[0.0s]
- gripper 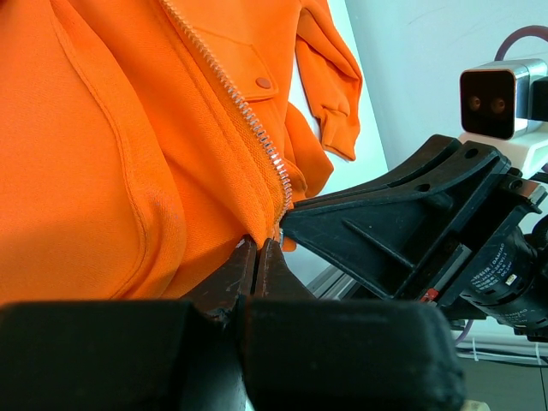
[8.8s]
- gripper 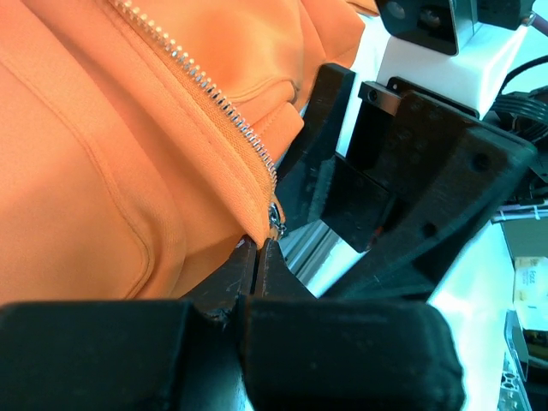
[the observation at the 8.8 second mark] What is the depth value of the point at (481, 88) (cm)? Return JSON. {"result_cm": 14.4}
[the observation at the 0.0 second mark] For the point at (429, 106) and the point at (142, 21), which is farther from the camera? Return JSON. {"result": "point at (429, 106)"}
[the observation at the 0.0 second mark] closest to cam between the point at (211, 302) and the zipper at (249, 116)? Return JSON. {"result": "point at (211, 302)"}
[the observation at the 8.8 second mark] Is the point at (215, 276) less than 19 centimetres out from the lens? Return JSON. {"result": true}
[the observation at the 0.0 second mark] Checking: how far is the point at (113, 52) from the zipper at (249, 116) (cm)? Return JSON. {"result_cm": 8.7}
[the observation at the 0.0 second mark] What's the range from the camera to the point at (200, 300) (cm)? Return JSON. {"result_cm": 7.9}
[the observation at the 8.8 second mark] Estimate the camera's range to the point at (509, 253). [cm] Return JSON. {"result_cm": 78.5}
